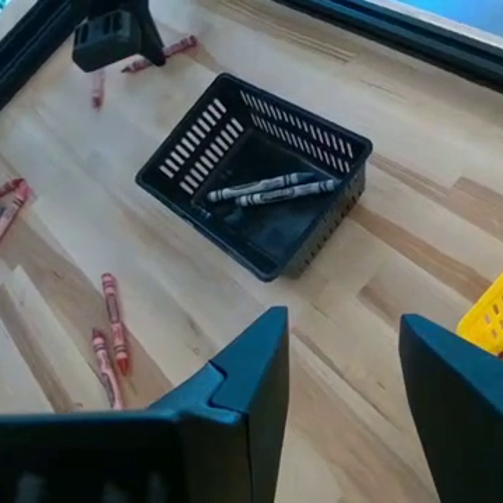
From the current fingertip position, the black bin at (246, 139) is reached by moving 6.9 cm left, 0.9 cm up and 30.6 cm forward.
To line up with the red crayon at (111, 288), the gripper must shift left.
Only counting the approach direction, the red crayon at (111, 288) is forward of the fingertip plane by 25.6 cm.
